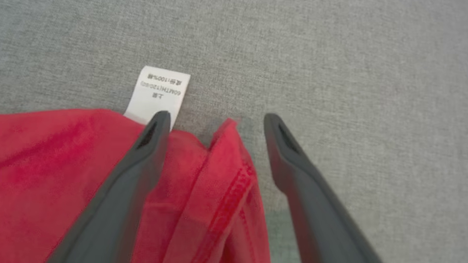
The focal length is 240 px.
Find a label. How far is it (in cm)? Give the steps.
Position in the image: (159, 91)
Edge pixels: (134, 89), (181, 104)
Span in pixels = √((181 − 134)² + (104 − 89)²) = 49 px
Real span ≈ 2.5 cm
Depth = focal length × real span ÷ span in pixels = 240 × 2.5 ÷ 49 = 12.2 cm
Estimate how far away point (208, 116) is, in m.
0.12
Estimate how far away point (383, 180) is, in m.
0.14
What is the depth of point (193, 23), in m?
0.13
